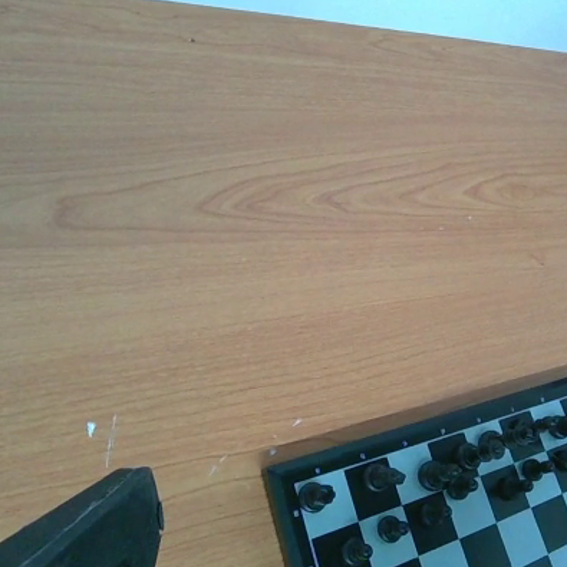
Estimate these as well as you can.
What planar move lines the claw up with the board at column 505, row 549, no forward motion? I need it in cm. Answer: right 9.3, down 23.5
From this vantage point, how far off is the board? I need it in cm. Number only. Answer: 37.1
